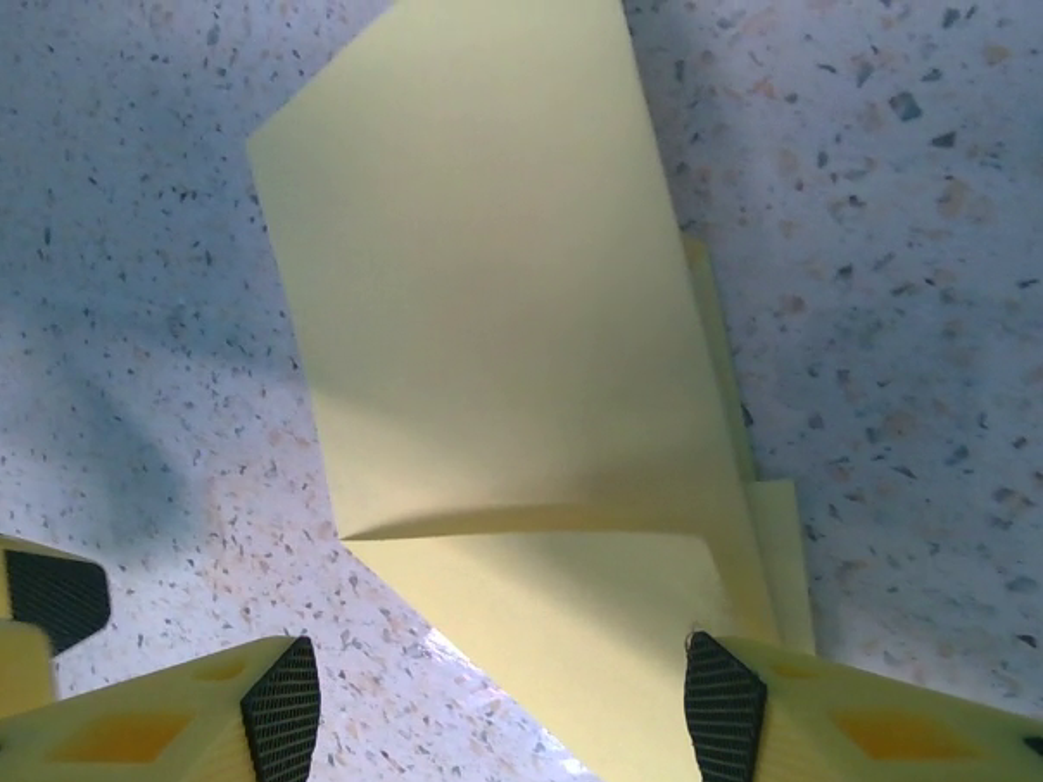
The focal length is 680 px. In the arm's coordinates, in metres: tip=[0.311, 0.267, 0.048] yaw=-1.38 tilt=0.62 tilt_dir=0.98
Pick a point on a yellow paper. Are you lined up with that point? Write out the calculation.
Yellow paper: pixel (577, 620)
Where the gripper would land if lowered straight down: (594, 596)
Offset right in the picture ≈ -0.004 m
Offset up in the picture ≈ -0.005 m
Picture right, in the arm's axes = (cos(yaw), sin(yaw)) = (cos(-1.38), sin(-1.38)) = (0.190, -0.982)
Picture up, in the arm's axes = (-sin(yaw), cos(yaw)) = (0.982, 0.190)
Move = offset right × picture right + offset up × picture up = -0.004 × (0.190, -0.982) + (-0.005) × (0.982, 0.190) = (-0.006, 0.003) m
New position = tip + move = (0.311, 0.267) + (-0.006, 0.003) = (0.305, 0.270) m
Distance to move = √((-0.006)² + 0.003²) = 0.007 m
Lined up (within 0.02 m)? 0.007 < 0.02, so yes
